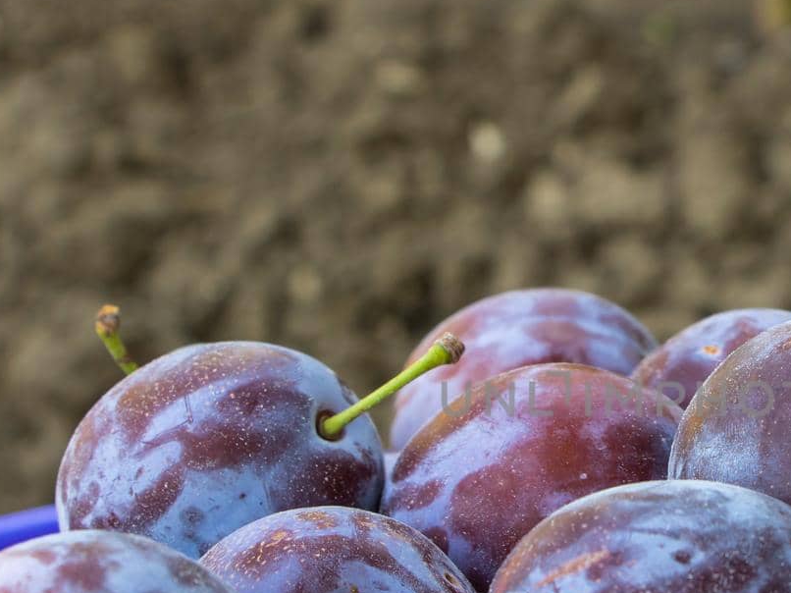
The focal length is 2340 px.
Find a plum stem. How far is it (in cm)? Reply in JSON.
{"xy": [395, 383], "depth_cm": 30.0}
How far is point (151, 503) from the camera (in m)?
0.296
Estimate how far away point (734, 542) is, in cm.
25.1
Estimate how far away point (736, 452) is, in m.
0.276
